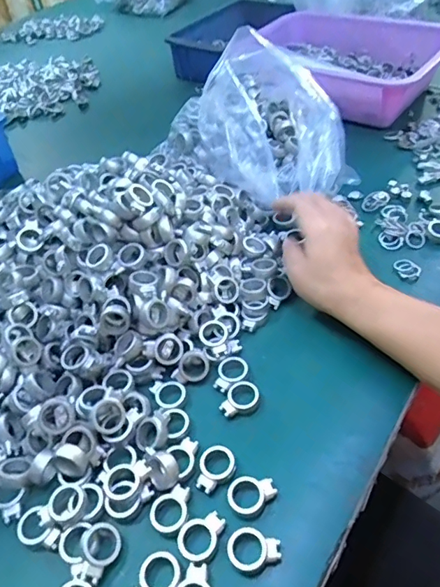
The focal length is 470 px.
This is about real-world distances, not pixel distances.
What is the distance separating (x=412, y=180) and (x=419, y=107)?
7.49 inches

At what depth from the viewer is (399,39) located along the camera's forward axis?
2.332 feet

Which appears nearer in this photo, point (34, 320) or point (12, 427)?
point (12, 427)

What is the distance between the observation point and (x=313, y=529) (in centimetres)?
31.9

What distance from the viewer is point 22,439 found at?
37.7 centimetres

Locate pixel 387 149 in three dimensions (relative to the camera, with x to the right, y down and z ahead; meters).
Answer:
(0.225, -0.192, 0.627)

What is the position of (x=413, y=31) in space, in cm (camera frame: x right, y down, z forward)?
(28.1, -38.0, 68.0)

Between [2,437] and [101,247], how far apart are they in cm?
18.2

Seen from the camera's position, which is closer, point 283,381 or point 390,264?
point 283,381

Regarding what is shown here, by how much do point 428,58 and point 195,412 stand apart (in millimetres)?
622

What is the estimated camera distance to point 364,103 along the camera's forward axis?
2.072 feet

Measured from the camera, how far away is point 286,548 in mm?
312

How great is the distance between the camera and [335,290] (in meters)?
0.396

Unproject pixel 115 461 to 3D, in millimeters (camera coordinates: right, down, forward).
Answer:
(-80, 129, 360)

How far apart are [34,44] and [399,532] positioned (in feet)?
3.805

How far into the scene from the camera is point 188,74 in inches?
33.35

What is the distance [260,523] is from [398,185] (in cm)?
41.2

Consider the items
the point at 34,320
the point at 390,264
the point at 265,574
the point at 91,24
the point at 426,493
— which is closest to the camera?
the point at 265,574

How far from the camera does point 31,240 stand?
1.516 ft

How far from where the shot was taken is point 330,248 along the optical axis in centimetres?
40.6

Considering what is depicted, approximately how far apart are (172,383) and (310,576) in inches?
6.90

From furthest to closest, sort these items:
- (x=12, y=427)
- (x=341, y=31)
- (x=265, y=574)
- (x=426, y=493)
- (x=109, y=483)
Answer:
1. (x=341, y=31)
2. (x=426, y=493)
3. (x=12, y=427)
4. (x=109, y=483)
5. (x=265, y=574)
